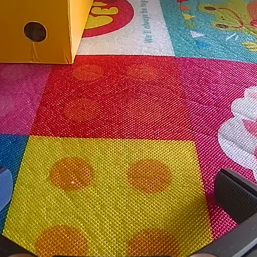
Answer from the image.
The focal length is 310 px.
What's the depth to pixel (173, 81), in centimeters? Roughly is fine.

23 centimeters

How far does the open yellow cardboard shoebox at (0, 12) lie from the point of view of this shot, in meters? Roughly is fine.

0.21 meters

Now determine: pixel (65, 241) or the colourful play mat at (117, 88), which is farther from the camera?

the colourful play mat at (117, 88)

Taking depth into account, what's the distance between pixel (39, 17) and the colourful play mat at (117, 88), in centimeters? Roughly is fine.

8 centimeters

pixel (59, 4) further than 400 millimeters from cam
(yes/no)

no

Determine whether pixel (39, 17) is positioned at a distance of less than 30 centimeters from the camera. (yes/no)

yes

